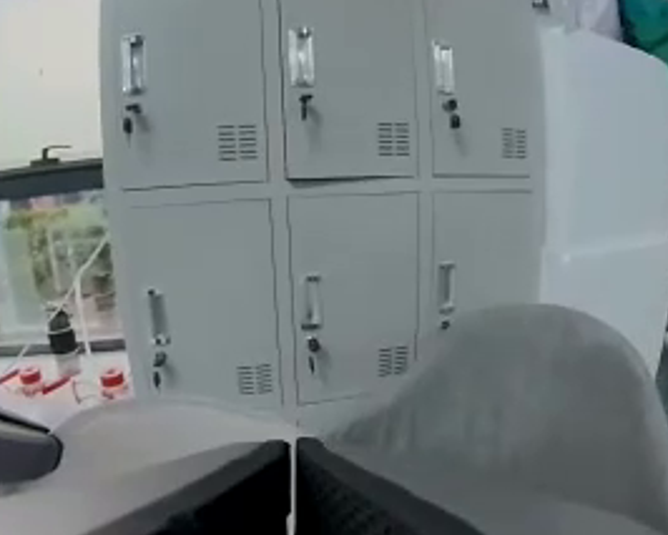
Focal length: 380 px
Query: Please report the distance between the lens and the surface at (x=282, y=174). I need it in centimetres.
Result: About 66.7 cm.
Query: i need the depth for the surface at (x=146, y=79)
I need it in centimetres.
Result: About 56.8 cm.
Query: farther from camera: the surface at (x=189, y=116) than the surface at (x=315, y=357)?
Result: No.
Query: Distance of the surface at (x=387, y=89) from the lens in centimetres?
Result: About 68.7 cm.
